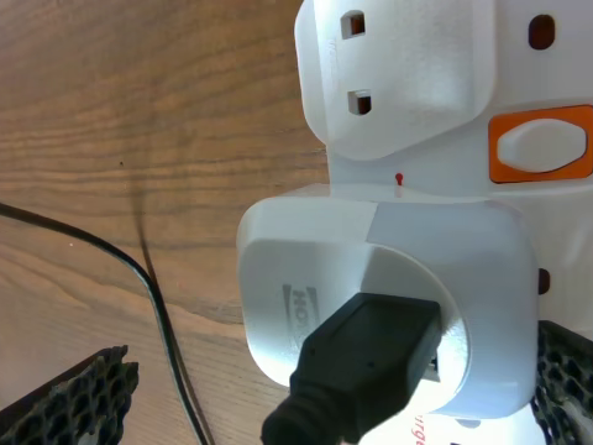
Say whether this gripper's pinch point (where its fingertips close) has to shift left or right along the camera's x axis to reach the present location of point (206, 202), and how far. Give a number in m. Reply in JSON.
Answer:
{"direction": "left", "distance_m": 0.043}

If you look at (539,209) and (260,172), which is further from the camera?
(260,172)

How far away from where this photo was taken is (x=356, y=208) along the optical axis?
0.270ft

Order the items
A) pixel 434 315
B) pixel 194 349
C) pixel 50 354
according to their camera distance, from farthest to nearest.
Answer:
1. pixel 50 354
2. pixel 194 349
3. pixel 434 315

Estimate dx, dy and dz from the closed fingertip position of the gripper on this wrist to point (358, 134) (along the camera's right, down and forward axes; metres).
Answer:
(0.013, -0.057, 0.008)

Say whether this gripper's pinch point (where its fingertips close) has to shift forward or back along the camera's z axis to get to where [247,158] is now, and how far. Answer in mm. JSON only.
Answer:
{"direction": "forward", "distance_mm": 67}

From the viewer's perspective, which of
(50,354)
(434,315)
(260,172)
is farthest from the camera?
(50,354)

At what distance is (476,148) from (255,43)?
3.66 inches

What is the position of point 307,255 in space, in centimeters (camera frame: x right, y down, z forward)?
(0.2, 0.7, 8.4)

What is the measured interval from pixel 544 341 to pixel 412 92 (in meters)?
0.064

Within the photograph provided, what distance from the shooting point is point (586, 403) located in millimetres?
72

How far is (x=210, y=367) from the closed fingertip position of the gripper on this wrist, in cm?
13.2

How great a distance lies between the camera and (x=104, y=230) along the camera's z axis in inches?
9.10

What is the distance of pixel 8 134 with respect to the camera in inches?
10.36

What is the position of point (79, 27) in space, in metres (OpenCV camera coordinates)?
(-0.106, -0.095, 0.198)

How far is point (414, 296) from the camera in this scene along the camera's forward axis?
71 mm

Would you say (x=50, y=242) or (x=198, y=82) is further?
(x=50, y=242)

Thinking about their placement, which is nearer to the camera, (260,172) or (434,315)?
(434,315)

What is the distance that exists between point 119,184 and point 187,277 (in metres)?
0.062

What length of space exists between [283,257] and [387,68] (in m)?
0.051

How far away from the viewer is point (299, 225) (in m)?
0.087

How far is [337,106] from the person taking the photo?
104 mm

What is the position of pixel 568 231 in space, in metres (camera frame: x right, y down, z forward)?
(0.062, 0.002, 0.088)

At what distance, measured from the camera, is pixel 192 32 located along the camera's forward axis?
161 millimetres

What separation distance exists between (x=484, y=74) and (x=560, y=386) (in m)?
0.067

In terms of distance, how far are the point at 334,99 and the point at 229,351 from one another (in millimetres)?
142

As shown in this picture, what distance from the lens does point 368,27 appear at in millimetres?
95
